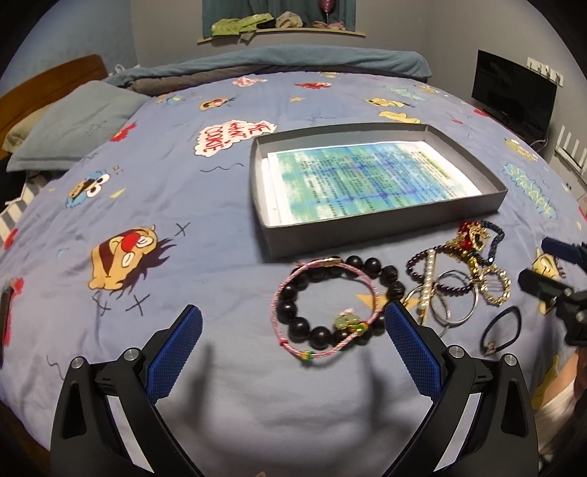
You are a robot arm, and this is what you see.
Which of the point at (384,101) and the point at (150,275) is at the greater distance from the camera? I'd go with the point at (384,101).
Which of the point at (327,226) and the point at (403,324) is at the greater distance from the camera? I'd go with the point at (327,226).
Which of the point at (326,270) and the point at (126,128) is at the greater distance from the camera? I'd go with the point at (126,128).
Please tell me the depth of the point at (185,158) as seen from the camera. (in m) No need to be exact. I'd estimate 0.32 m.
What's the straight distance from the point at (384,101) over to the point at (327,226)? (in m) No need to be exact. About 0.56 m, straight-line.
